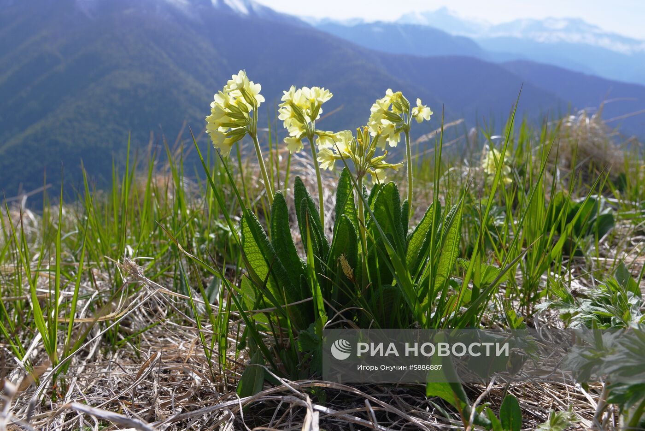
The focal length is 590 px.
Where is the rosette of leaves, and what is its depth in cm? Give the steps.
Pixel: (345, 267)
Opposite edges: (243, 294), (459, 236)
Apparent size = sqrt((459 - 243)^2 + (294 - 236)^2) = 224 px
True size: about 15.7 cm
Distance from the camera = focal length * true size / apparent size = 590 * 15.7 / 224 = 41.4 cm
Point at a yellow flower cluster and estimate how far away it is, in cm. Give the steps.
Pixel: (233, 111)
Opposite edges: (218, 148), (248, 77)
Apparent size = sqrt((248 - 218)^2 + (148 - 77)^2) = 77 px
True size: about 5.2 cm
Distance from the camera = focal length * true size / apparent size = 590 * 5.2 / 77 = 39.8 cm
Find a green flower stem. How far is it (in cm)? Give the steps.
Pixel: (362, 230)
Opposite edges: (360, 176), (365, 282)
Apparent size = sqrt((365 - 360)^2 + (282 - 176)^2) = 106 px
True size: about 7.0 cm
Distance from the camera = focal length * true size / apparent size = 590 * 7.0 / 106 = 39.0 cm
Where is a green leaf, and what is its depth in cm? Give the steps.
Pixel: (266, 264)
Opposite edges: (244, 211), (298, 320)
Apparent size = sqrt((298 - 244)^2 + (320 - 211)^2) = 122 px
True size: about 8.5 cm
Distance from the camera = focal length * true size / apparent size = 590 * 8.5 / 122 = 41.1 cm
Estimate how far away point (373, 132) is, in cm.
42.1
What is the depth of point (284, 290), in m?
0.406
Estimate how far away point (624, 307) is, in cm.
36.8
